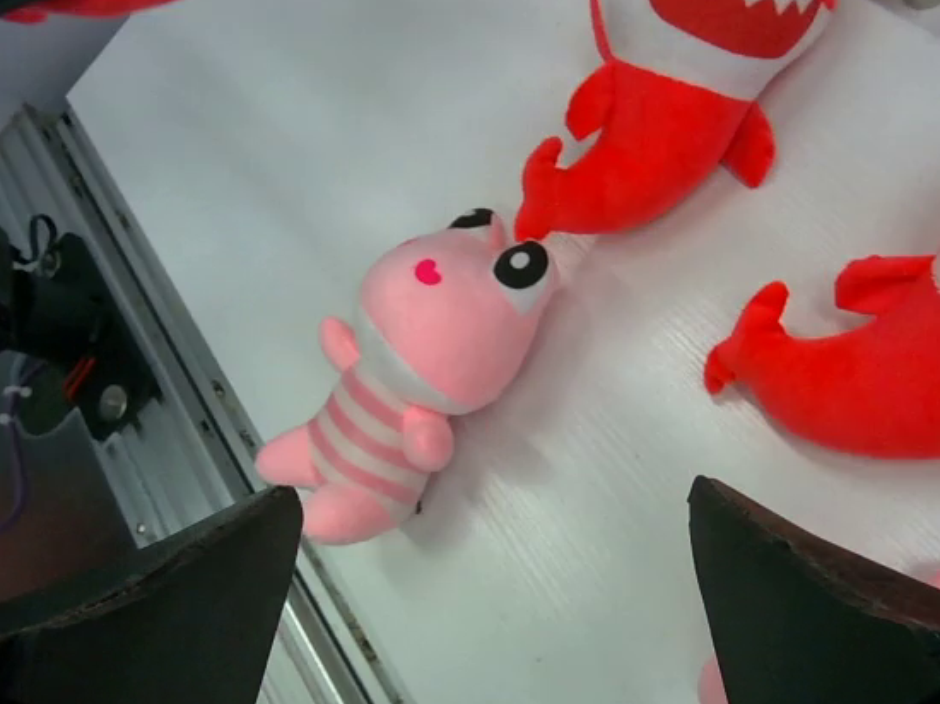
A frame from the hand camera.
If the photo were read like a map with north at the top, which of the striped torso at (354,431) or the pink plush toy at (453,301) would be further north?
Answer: the pink plush toy
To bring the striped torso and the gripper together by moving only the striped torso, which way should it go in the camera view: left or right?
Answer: right
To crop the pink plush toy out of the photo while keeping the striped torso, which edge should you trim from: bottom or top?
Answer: top
